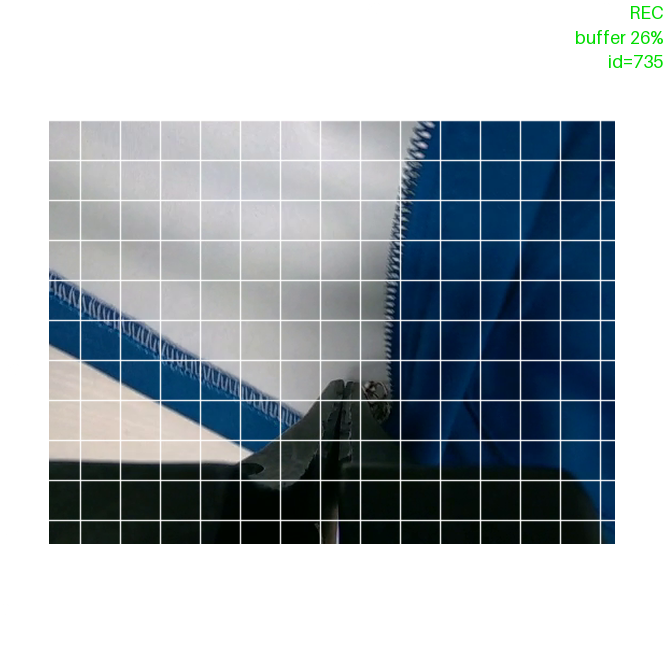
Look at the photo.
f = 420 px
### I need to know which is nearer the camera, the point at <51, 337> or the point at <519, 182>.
point at <519, 182>

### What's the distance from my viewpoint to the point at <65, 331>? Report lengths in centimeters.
15

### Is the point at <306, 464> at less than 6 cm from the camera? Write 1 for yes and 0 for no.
0

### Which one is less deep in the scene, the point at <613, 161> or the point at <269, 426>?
point at <613, 161>

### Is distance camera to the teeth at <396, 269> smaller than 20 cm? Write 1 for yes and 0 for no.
1

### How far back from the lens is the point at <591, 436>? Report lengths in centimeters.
15

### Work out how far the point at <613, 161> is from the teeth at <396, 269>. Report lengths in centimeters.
8

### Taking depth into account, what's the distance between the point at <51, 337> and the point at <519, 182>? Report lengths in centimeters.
16

